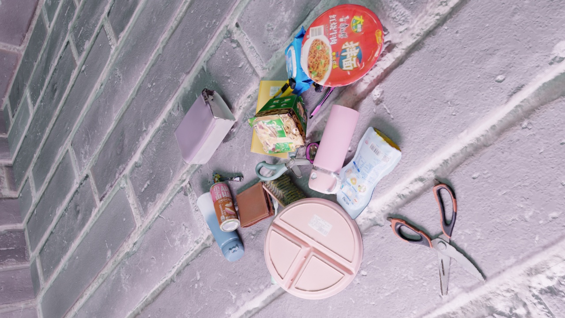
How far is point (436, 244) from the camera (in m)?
0.783
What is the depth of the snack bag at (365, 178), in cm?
89.8
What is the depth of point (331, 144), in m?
0.882
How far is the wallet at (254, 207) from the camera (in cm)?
113.1
